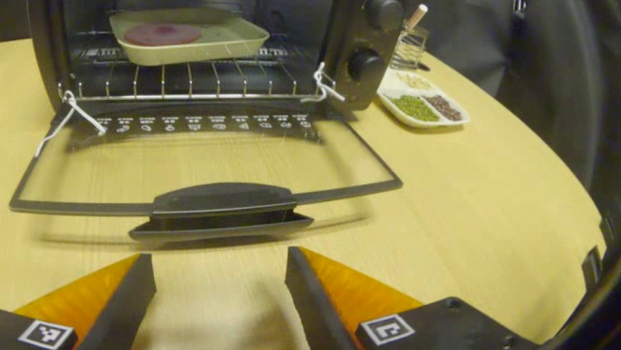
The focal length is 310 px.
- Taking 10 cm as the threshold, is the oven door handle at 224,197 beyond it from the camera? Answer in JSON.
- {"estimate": true}
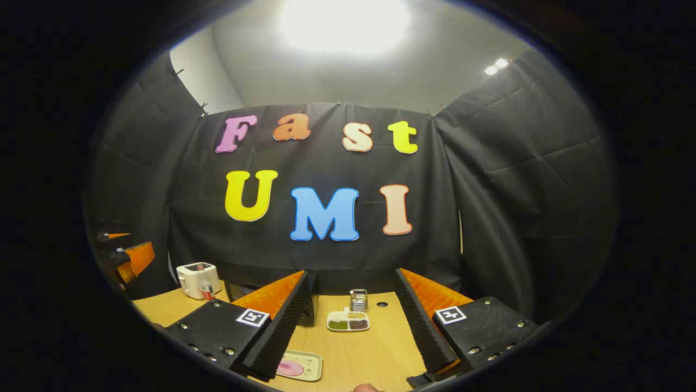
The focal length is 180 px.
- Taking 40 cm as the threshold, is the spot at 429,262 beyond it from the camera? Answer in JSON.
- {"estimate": true}
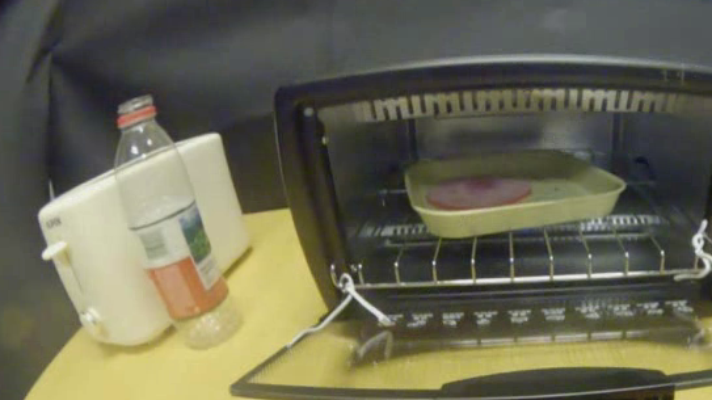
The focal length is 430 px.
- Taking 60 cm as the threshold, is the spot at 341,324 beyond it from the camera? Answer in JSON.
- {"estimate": false}
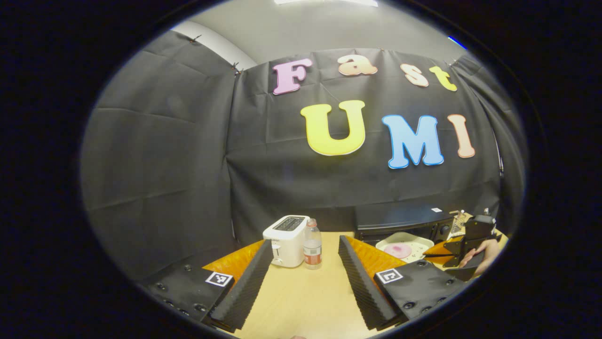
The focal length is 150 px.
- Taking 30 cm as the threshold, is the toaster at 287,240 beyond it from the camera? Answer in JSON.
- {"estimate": true}
